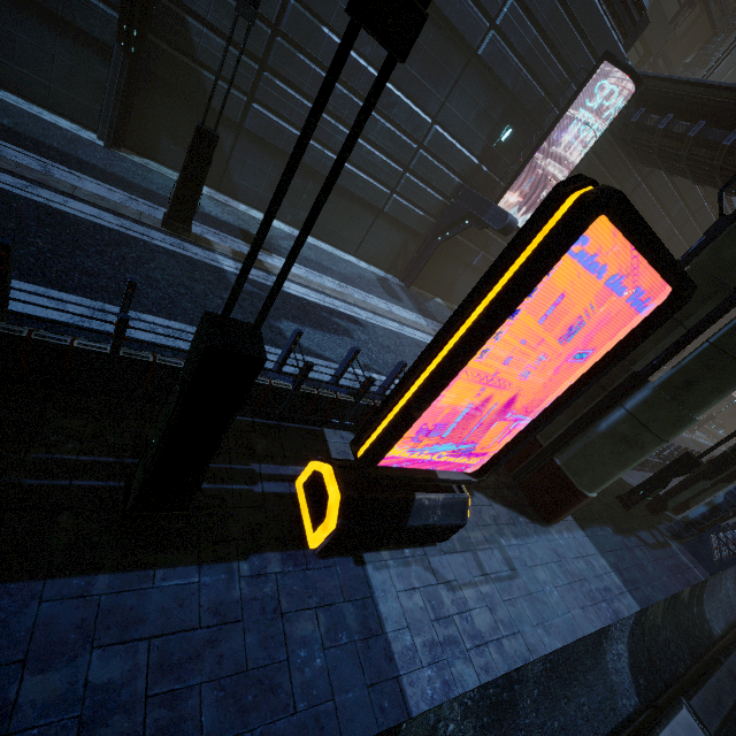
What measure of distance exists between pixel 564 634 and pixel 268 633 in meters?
5.09

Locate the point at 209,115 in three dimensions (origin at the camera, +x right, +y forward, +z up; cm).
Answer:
(-503, 1170, 803)

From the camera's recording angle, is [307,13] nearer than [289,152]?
Yes

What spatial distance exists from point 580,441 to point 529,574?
2.95 metres

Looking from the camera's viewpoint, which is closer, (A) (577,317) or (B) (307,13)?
(B) (307,13)

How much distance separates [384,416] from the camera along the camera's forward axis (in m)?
4.09

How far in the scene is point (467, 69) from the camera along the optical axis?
13195 millimetres

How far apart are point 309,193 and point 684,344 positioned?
500 inches

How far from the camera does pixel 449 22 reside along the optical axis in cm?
1198

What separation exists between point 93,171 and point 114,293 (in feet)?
17.3

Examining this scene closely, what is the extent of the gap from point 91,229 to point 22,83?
268 inches

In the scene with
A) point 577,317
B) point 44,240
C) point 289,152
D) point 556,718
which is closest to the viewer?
point 556,718

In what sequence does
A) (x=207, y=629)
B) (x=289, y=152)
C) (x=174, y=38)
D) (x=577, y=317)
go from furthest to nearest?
(x=577, y=317) > (x=289, y=152) > (x=174, y=38) > (x=207, y=629)

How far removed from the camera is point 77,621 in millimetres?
3074

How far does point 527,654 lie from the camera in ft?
17.5

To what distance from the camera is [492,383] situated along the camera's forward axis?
1385 centimetres

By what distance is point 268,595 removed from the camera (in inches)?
159

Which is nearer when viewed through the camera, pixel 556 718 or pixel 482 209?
pixel 556 718

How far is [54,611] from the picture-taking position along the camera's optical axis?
304 centimetres

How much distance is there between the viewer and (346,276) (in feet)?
45.6

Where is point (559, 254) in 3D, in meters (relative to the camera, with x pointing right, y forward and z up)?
(1.53, 2.94, 0.91)

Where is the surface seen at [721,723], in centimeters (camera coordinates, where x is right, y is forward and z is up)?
(679, 707, -683)

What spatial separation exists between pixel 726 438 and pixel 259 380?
493 inches
